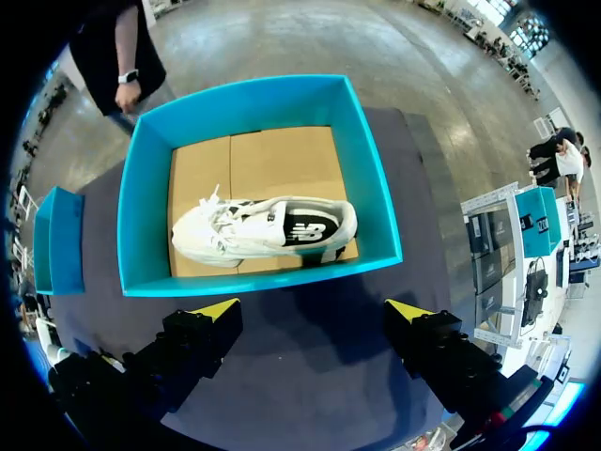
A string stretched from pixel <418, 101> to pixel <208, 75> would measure 82 inches.
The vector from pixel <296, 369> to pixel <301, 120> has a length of 19 inches.
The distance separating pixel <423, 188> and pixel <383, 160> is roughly 4 inches.
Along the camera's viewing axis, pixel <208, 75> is 49 inches out.
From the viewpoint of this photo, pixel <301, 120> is 14 inches away.
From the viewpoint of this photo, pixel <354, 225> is 9 inches away.
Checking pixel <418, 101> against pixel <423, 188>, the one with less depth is pixel <423, 188>.
